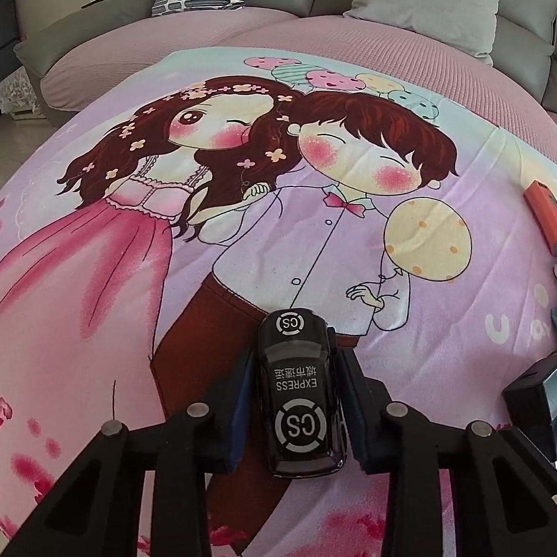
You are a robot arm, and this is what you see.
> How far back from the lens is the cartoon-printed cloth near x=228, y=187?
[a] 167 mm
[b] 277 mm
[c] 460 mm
a
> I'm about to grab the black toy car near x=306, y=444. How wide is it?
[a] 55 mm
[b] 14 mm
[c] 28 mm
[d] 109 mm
c
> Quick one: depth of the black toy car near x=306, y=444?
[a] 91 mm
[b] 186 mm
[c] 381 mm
a
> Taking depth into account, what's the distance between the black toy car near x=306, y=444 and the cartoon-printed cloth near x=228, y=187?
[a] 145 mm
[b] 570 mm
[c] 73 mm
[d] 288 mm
a
